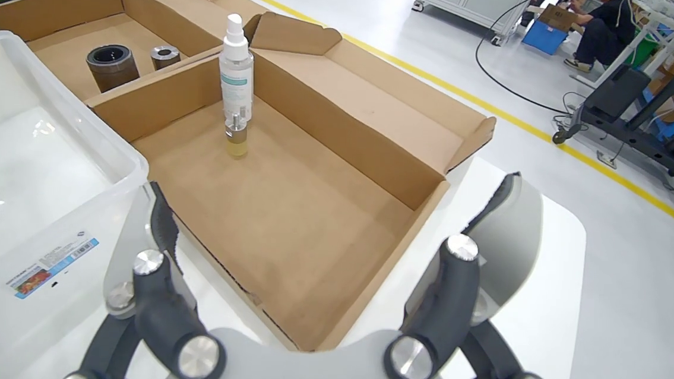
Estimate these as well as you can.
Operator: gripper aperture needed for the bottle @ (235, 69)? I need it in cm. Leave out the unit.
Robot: 3.9
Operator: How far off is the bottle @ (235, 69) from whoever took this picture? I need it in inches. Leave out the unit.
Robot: 12.8
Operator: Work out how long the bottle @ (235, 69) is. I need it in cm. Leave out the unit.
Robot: 11.0
